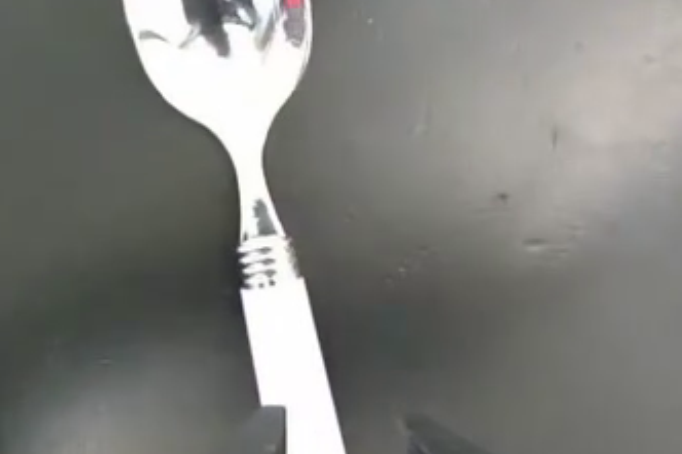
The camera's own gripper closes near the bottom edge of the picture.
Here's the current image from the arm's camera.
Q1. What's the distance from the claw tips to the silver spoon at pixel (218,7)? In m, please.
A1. approx. 0.082m

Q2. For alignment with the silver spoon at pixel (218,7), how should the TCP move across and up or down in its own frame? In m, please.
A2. left: 0.022m, up: 0.068m

